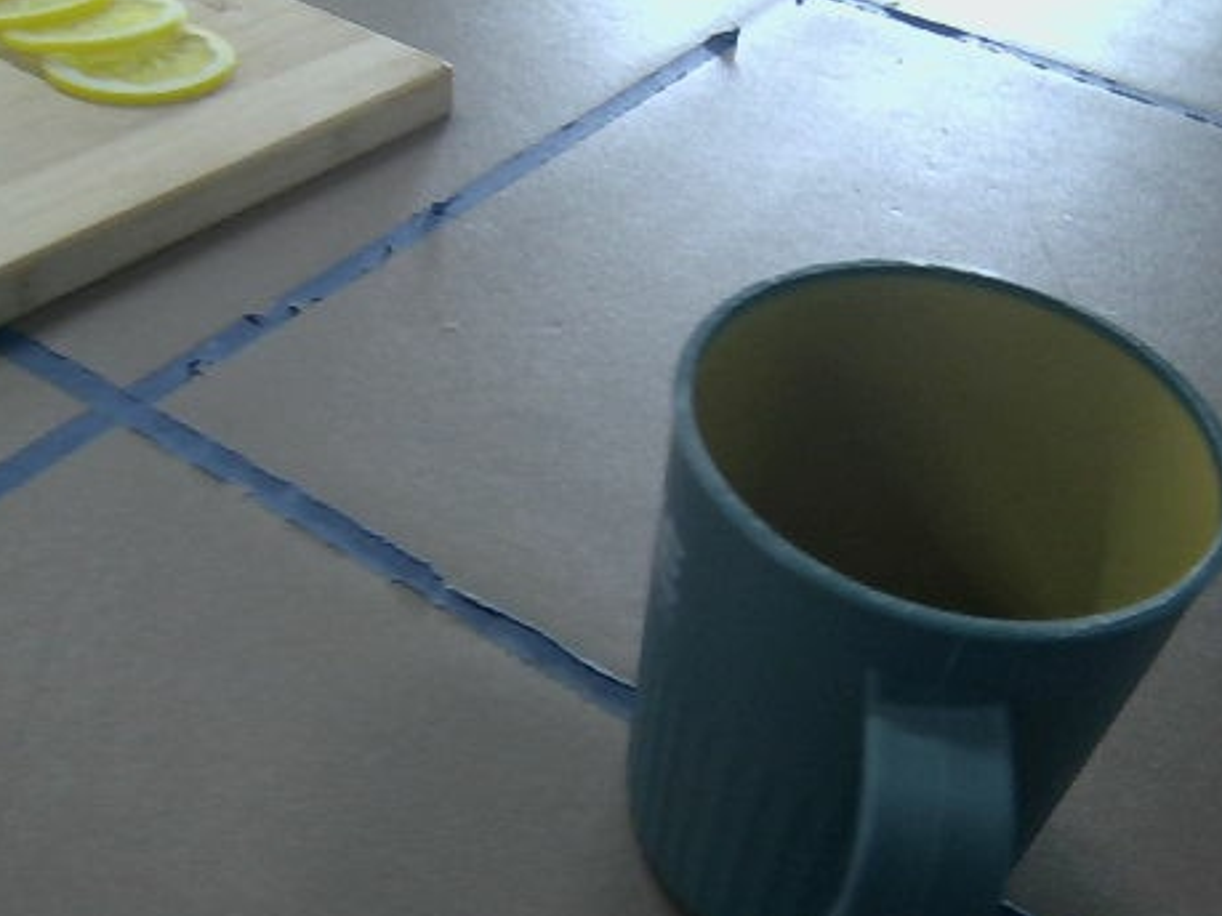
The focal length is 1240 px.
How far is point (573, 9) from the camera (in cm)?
51.2
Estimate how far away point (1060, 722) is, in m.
0.168
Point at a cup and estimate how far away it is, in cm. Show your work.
Position in the image: (949, 504)
Edge pixels: (673, 895), (1053, 300)
Size in pixels = √((1053 - 673)² + (895 - 300)²) = 706 px
Real size ≈ 12.1 cm
Distance = focal length · real size / size in pixels = 1240 · 12.1 / 706 = 21.3 cm
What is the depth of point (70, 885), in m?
0.216
